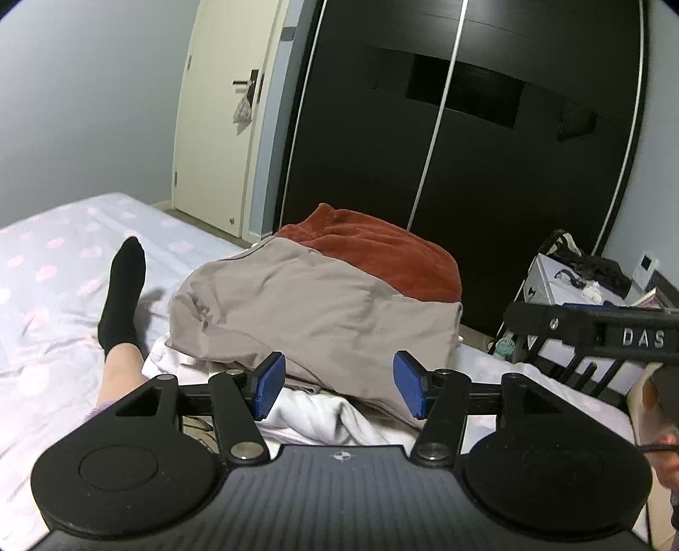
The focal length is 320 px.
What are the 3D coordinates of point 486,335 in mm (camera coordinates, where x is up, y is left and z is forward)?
(-290, -809, 1614)

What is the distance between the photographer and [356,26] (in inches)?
47.80

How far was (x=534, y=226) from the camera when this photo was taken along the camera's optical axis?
4.153 feet

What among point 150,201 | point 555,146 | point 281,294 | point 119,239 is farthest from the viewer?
point 150,201

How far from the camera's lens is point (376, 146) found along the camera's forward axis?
4.810 ft

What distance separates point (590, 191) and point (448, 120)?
743 millimetres

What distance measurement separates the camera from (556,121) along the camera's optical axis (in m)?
1.014

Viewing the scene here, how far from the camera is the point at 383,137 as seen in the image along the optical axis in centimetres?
143.2

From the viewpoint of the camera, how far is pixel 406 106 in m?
1.313

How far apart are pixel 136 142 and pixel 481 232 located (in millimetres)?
2201

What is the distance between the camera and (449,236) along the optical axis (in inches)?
59.10

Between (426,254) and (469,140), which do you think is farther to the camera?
(469,140)

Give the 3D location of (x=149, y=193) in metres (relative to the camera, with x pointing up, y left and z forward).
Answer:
(0.666, 1.409, 1.957)

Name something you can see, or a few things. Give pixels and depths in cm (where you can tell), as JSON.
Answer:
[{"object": "bed", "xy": [55, 262]}, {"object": "black sock", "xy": [123, 288], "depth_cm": 43.7}, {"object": "black sliding wardrobe", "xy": [467, 148], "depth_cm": 127.9}]

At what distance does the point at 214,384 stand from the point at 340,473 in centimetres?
5.6

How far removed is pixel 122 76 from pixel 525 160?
2332 millimetres

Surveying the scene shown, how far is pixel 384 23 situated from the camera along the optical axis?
1152 mm

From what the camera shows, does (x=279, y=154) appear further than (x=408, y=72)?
Yes
